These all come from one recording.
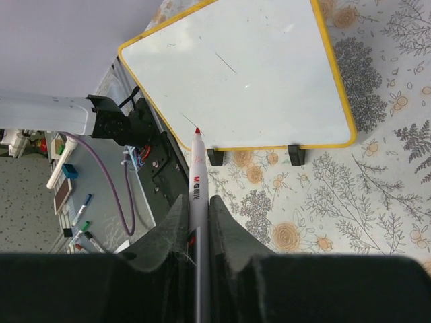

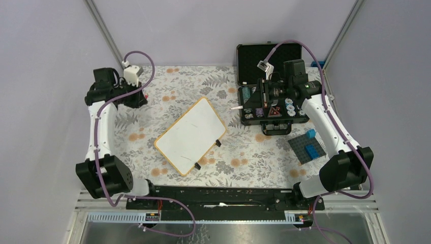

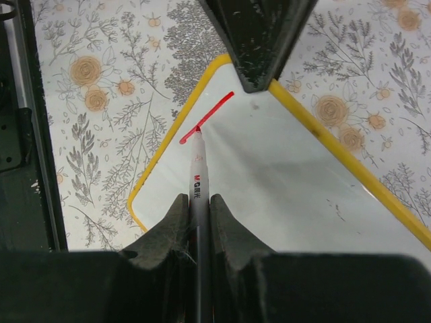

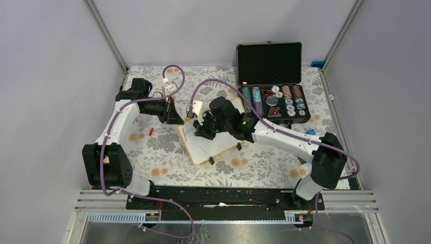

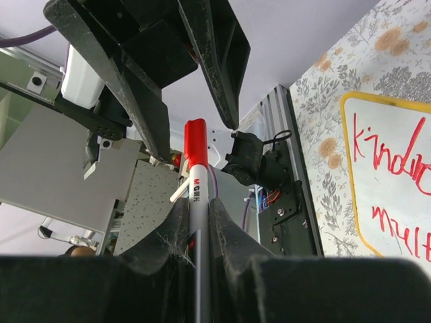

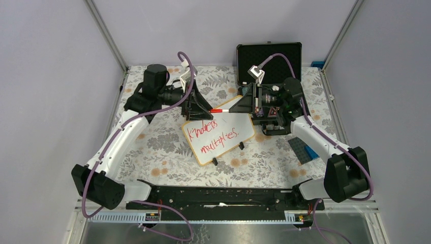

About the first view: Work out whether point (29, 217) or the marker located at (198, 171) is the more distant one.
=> point (29, 217)
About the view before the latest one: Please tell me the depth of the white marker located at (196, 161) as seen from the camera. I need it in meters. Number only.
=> 0.160
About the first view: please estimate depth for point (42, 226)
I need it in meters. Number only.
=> 2.207
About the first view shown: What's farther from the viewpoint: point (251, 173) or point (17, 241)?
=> point (17, 241)
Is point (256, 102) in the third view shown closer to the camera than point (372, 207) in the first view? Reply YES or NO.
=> YES
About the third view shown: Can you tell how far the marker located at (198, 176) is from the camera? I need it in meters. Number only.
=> 0.153
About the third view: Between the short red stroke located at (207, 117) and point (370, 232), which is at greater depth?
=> short red stroke located at (207, 117)
